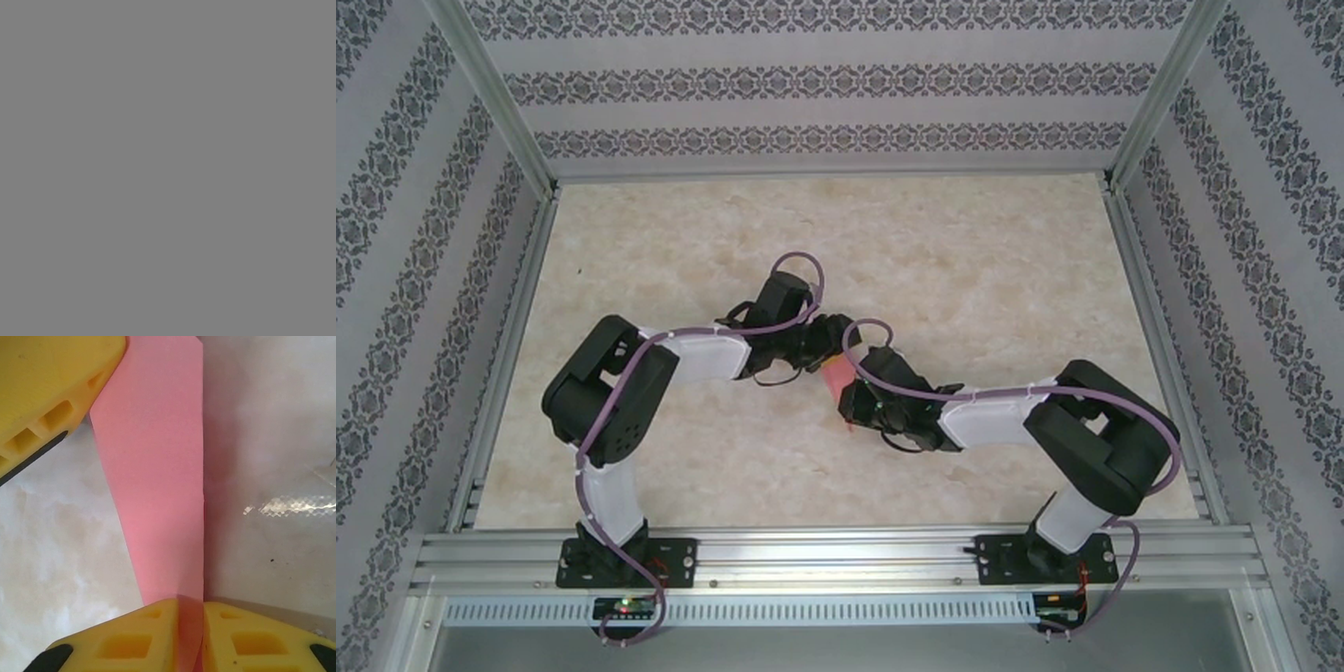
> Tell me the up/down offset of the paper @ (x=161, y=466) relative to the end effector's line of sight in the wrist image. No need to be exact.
Up by 4 centimeters
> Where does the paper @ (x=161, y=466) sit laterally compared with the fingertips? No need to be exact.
Left by 1 centimeter
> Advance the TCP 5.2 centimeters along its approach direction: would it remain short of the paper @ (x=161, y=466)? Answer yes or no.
No
